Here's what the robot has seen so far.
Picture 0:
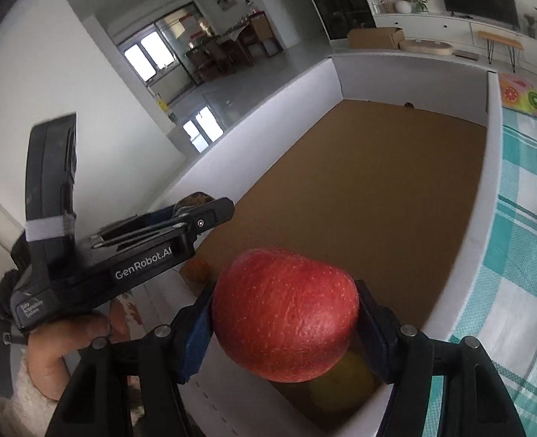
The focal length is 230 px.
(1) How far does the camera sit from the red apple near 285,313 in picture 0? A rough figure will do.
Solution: The camera is 3 in from the red apple near 285,313 in picture 0.
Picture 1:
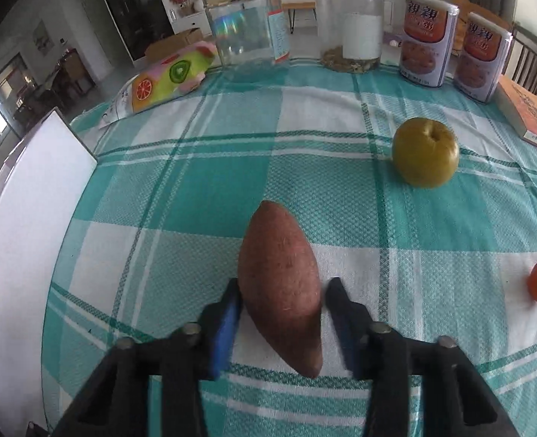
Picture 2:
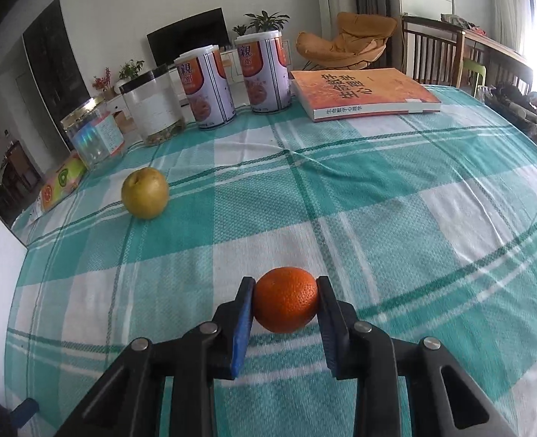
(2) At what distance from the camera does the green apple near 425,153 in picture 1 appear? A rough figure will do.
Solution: 4 in.
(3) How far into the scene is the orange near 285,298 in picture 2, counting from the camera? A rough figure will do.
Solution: I'd estimate 4 in.
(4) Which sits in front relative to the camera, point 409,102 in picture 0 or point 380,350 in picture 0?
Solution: Point 380,350 in picture 0 sits closer.
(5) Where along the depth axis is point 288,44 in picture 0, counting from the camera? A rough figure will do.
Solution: I'd say 128 in.
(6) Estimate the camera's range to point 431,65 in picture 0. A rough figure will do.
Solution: Roughly 9 in from the viewpoint.
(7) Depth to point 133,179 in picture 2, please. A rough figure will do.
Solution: Maybe 7 in.
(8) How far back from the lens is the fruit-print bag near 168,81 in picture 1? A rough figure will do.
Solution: Approximately 10 in.
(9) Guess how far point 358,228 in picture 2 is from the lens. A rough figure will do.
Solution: About 6 in.
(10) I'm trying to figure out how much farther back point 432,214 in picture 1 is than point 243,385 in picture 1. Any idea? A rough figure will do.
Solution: Roughly 1 in farther from the camera.
